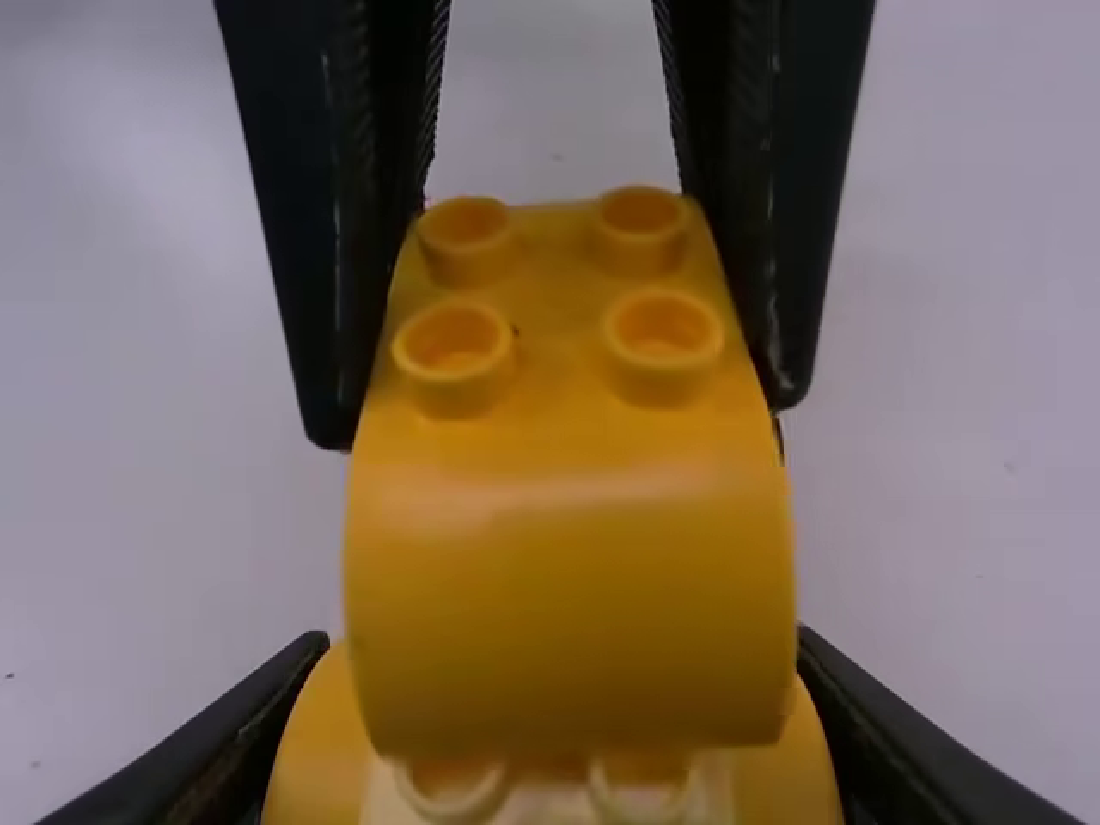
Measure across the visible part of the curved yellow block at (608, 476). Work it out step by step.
True size: about 3.5 cm
Opposite edges: (349, 493), (782, 466)
Size in pixels = sqrt((782 - 349)^2 + (493 - 466)^2) = 434 px
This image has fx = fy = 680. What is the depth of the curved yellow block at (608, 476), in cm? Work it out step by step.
Depth = focal length * true size / size in pixels = 680 * 3.5 / 434 = 5.5 cm
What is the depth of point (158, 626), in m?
0.107
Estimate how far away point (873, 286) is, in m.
0.149
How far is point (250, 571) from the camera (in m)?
0.112
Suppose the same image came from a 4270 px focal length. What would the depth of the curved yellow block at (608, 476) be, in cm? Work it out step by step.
Depth = focal length * true size / size in pixels = 4270 * 3.5 / 434 = 34.4 cm
